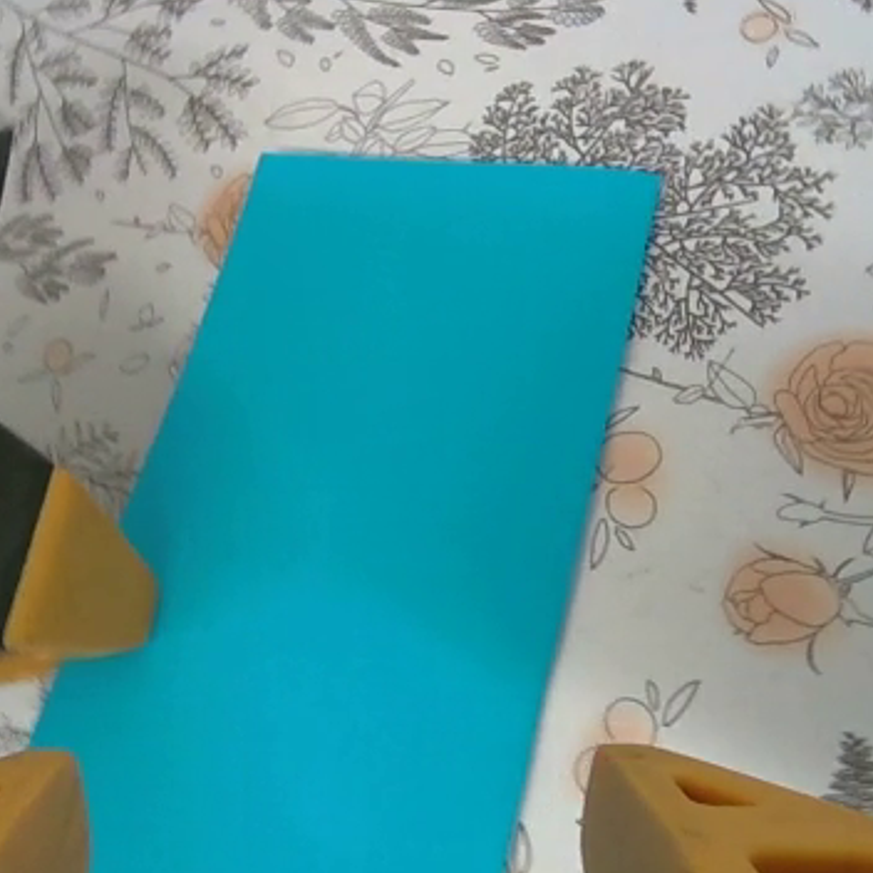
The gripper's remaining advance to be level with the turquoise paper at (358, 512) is 4.5 in.
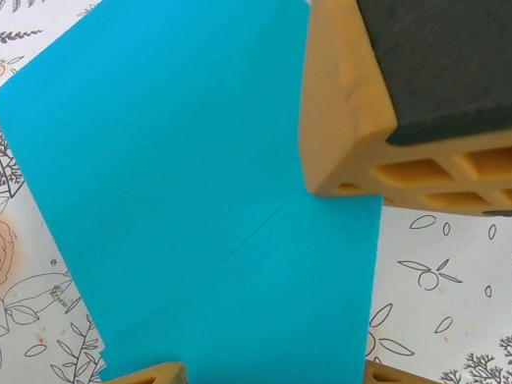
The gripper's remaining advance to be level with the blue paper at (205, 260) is 0.9 in.
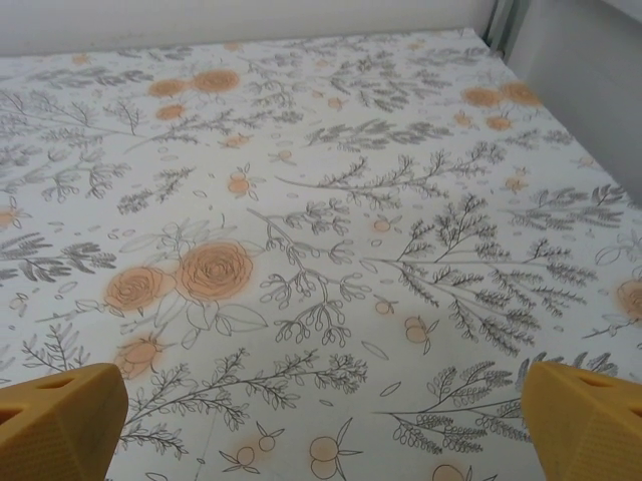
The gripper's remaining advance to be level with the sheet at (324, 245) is 5.1 in.
